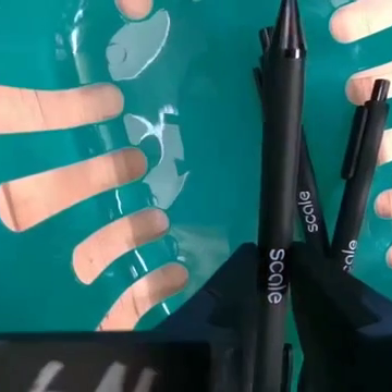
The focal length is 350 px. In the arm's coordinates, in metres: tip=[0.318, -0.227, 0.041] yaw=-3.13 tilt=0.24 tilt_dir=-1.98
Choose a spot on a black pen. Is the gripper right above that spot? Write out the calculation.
Black pen: pixel (276, 163)
Spot straight below the gripper: (276, 255)
Gap right in the picture ≈ -0.004 m
Gap up in the picture ≈ 0.029 m
Picture right, in the arm's axes = (cos(yaw), sin(yaw)) = (cos(-3.13), sin(-3.13)) = (-1.000, -0.012)
Picture up, in the arm's axes = (-sin(yaw), cos(yaw)) = (0.012, -1.000)
Move = gap right * picture right + gap up * picture up = -0.004 * (-1.000, -0.012) + 0.029 * (0.012, -1.000) = (0.004, -0.029) m
Target = tip + move = (0.318, -0.227) + (0.004, -0.029) = (0.322, -0.256) m
Distance to move = sqrt(0.004^2 + (-0.029)^2) = 0.029 m
Lined up (within 0.02 m)? 0.029 >= 0.02, so no
